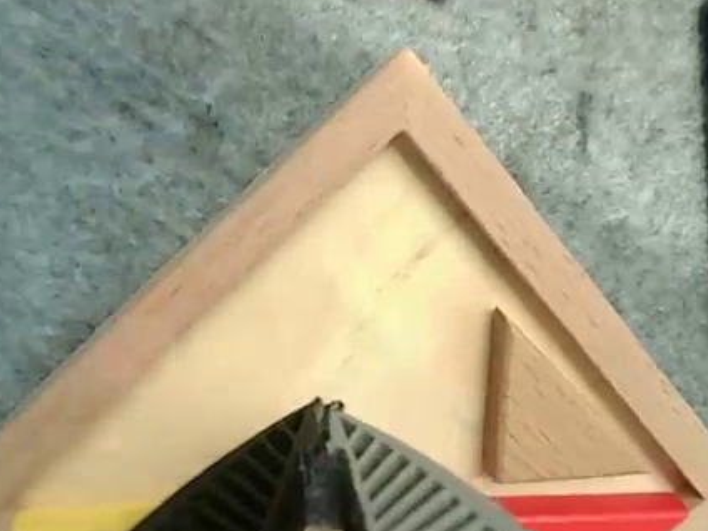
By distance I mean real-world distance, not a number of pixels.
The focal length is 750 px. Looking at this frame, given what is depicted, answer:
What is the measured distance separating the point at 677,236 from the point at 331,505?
0.088 m

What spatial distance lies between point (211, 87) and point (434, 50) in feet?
0.130

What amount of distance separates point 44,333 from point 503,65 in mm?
96

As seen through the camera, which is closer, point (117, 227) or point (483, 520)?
point (483, 520)

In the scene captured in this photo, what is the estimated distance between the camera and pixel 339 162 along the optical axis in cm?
12.9

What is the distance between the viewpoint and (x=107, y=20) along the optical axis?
5.00 inches

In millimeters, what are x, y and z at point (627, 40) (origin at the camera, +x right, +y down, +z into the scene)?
(50, -41, 141)

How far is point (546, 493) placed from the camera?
155 mm

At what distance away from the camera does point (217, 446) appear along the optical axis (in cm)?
14.4

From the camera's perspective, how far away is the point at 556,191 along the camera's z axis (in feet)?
0.478

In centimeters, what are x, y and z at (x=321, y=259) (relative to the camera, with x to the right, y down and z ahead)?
(-0.6, -0.1, 13.9)

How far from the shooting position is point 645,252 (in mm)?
151

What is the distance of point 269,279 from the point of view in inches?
5.43

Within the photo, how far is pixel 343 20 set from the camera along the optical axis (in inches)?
5.22

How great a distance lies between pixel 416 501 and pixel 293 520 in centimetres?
2.2

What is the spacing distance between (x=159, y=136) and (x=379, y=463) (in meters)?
0.067

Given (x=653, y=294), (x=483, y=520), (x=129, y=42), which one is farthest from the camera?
(x=653, y=294)

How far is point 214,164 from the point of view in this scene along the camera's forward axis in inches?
5.30

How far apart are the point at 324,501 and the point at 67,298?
5.9cm

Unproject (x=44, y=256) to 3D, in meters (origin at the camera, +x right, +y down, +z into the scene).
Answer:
(-0.054, -0.002, 0.134)

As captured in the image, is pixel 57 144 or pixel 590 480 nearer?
pixel 57 144

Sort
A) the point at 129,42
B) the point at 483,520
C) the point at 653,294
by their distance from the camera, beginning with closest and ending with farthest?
the point at 483,520, the point at 129,42, the point at 653,294

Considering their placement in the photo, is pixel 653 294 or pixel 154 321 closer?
pixel 154 321
